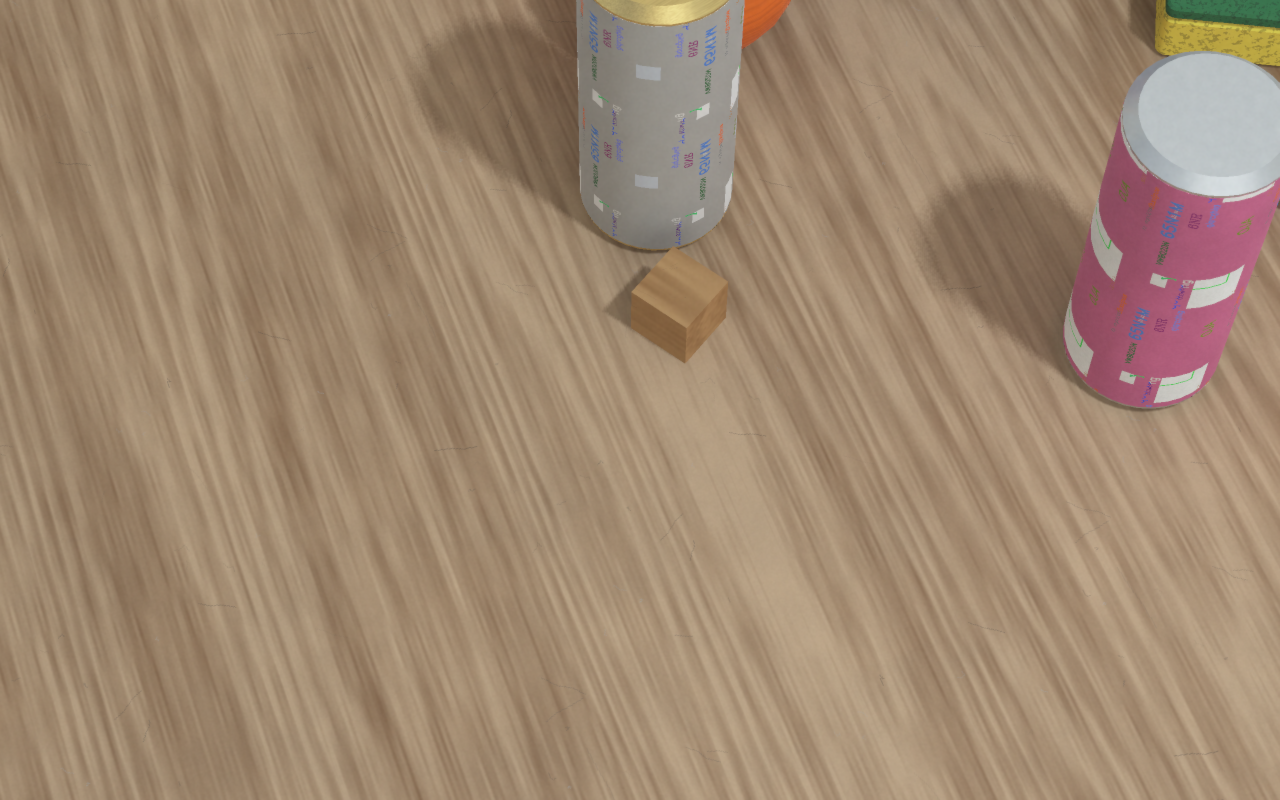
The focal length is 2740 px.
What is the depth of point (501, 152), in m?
0.97
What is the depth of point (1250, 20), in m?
0.96
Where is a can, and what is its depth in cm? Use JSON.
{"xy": [1175, 228], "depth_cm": 82.1}
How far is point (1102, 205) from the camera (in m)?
0.85
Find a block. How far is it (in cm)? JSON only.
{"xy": [679, 304], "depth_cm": 90.9}
